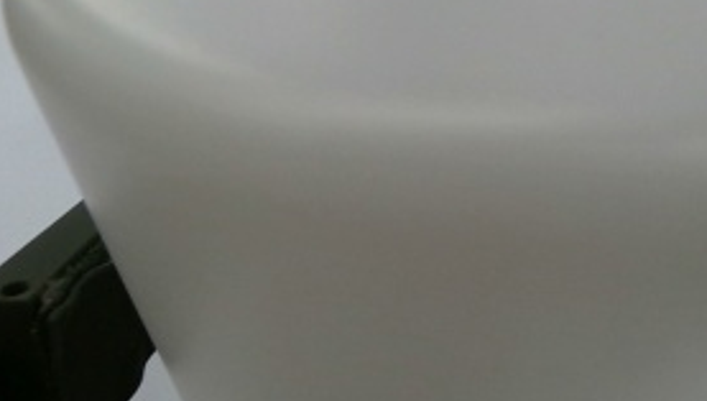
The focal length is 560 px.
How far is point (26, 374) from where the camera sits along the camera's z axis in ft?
0.228

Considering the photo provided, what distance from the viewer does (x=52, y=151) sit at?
21.6 centimetres

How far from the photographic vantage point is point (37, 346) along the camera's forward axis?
0.068m

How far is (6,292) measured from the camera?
69mm
